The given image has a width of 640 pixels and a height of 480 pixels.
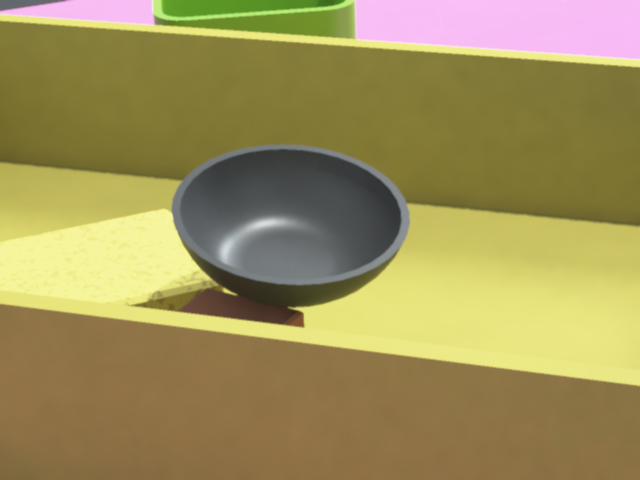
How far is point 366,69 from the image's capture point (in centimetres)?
74.3

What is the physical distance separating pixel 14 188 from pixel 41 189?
13 millimetres

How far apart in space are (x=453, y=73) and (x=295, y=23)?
0.120m

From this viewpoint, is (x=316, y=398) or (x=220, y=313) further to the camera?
(x=220, y=313)

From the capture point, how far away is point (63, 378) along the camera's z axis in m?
0.544

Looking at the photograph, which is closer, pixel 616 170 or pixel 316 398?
pixel 316 398

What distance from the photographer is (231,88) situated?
2.520 ft

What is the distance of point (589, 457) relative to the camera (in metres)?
0.494

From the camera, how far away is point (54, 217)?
764 mm

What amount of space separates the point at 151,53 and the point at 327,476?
11.93 inches

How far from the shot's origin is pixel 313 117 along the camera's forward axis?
2.498 ft

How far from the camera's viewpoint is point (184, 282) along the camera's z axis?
639mm

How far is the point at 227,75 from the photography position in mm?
766

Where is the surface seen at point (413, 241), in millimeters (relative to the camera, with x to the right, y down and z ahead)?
(40, 1, 727)

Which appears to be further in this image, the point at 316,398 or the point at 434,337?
the point at 434,337

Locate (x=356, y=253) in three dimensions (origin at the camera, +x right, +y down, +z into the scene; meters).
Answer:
(0.013, 0.005, 0.618)

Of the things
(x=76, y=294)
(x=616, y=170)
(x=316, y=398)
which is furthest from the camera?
(x=616, y=170)

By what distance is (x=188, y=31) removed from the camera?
766 millimetres

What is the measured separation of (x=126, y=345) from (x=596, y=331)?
20.6cm

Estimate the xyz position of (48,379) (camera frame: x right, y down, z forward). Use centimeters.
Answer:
(-8.8, 4.5, 54.6)

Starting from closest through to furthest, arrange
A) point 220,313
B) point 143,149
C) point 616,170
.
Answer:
point 220,313 < point 616,170 < point 143,149

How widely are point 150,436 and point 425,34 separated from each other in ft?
1.572

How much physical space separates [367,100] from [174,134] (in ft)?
0.321
